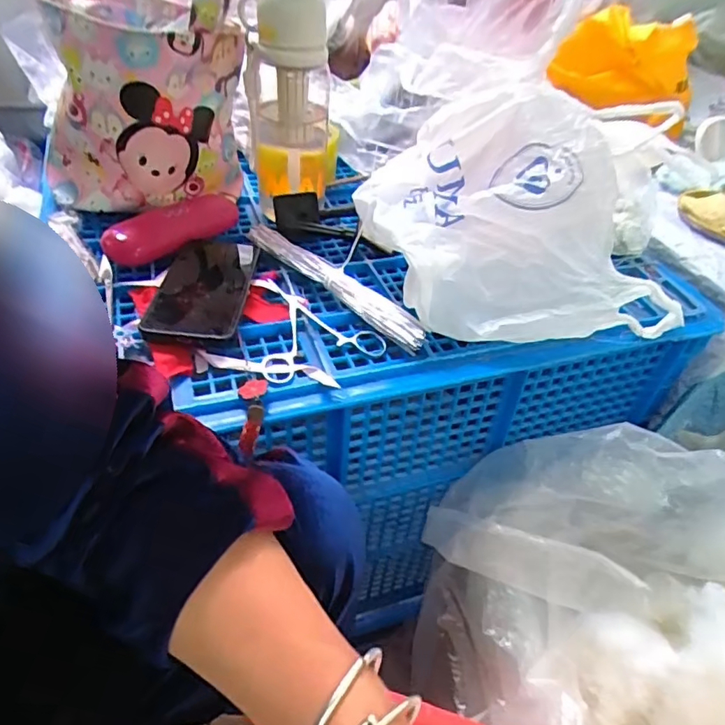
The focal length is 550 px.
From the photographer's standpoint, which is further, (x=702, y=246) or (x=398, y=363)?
(x=702, y=246)

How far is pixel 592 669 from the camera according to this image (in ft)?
1.59

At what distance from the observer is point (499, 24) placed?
2.007 ft

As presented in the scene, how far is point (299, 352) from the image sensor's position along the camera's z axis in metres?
0.48

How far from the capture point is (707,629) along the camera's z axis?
467 millimetres

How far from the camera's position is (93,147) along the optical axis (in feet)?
1.81

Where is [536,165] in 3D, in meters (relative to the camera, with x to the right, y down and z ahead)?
(0.152, -0.173, 0.483)

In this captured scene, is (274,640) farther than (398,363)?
No

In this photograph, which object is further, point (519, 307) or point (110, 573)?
point (519, 307)

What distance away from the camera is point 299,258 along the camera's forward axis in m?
0.56

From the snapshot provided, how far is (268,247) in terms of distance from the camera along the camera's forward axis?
580mm

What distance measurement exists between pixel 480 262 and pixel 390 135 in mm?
227

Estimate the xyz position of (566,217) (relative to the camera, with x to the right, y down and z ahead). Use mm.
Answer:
(175, -124, 470)

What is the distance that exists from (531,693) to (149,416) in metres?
0.38

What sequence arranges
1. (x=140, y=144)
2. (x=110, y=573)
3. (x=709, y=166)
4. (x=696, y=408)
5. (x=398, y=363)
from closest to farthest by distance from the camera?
(x=110, y=573), (x=398, y=363), (x=140, y=144), (x=696, y=408), (x=709, y=166)

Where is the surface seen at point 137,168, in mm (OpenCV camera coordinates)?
(-226, -194, 552)

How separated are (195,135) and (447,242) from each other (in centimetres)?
29.0

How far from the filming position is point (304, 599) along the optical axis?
10.85 inches

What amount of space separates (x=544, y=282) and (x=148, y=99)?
1.311 ft

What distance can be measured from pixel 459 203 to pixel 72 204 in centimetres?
40.4

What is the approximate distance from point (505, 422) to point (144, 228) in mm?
414

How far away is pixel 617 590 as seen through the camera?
1.556ft

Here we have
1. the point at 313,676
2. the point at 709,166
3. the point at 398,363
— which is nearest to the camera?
the point at 313,676
